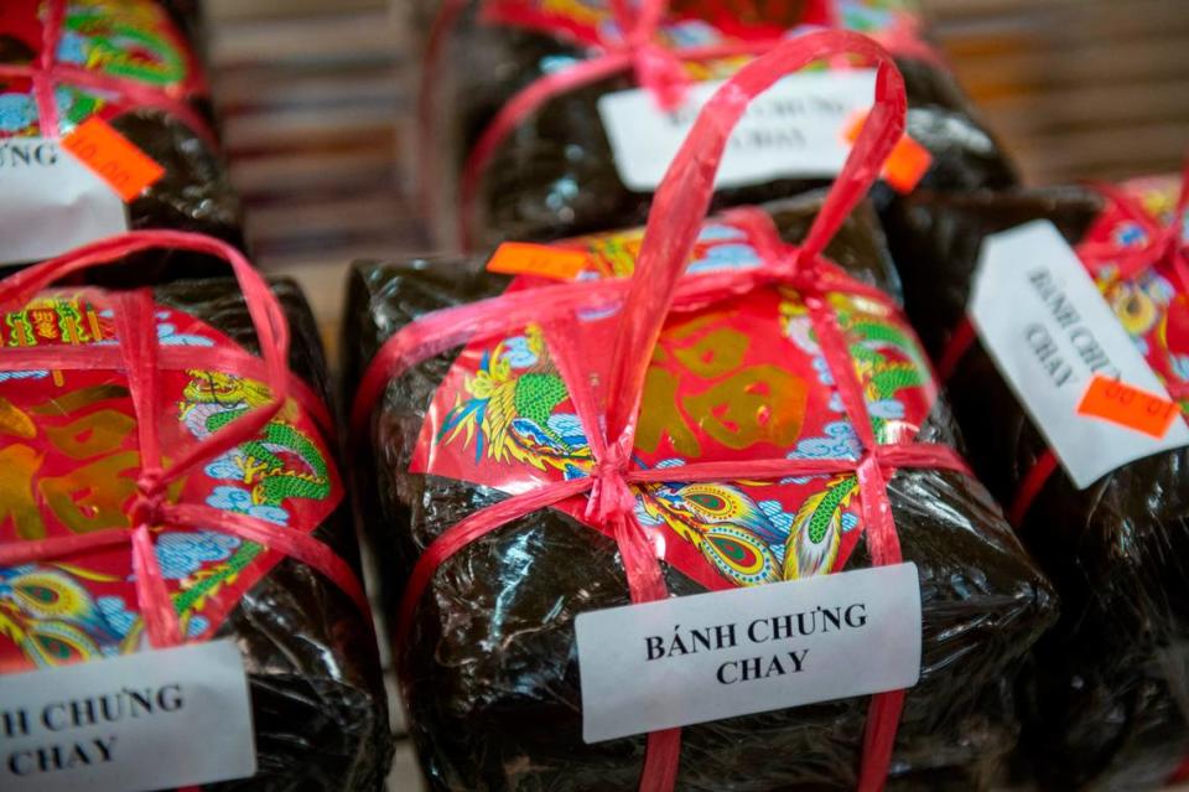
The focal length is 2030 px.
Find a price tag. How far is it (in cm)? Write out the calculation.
Position in the image: (536, 260)
Endpoints: (491, 258), (586, 263)
Span in the image = sqrt((586 - 491)^2 + (263 - 258)^2) = 95 px
True span: about 2.4 cm
Distance from the camera = focal length * true span / span in the image = 2030 * 2.4 / 95 = 51.3 cm
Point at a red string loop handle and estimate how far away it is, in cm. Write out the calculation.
Position in the image: (700, 187)
Endpoints: (607, 429), (867, 39)
Span in the image = sqrt((867 - 607)^2 + (429 - 39)^2) = 469 px
True span: about 10.4 cm
Distance from the camera = focal length * true span / span in the image = 2030 * 10.4 / 469 = 45.0 cm
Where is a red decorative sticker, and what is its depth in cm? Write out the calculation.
Position in the image: (694, 417)
Endpoints: (430, 409), (920, 424)
Span in the image = sqrt((920 - 430)^2 + (424 - 409)^2) = 490 px
True span: about 11.6 cm
Distance from the camera = focal length * true span / span in the image = 2030 * 11.6 / 490 = 48.1 cm
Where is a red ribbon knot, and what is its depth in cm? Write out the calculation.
Position in the image: (609, 487)
Endpoints: (605, 523), (617, 443)
Span in the image = sqrt((617 - 605)^2 + (523 - 443)^2) = 81 px
True span: about 1.8 cm
Distance from the camera = focal length * true span / span in the image = 2030 * 1.8 / 81 = 45.1 cm
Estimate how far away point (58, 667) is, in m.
0.422
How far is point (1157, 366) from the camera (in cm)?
50.8
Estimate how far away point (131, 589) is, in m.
0.433
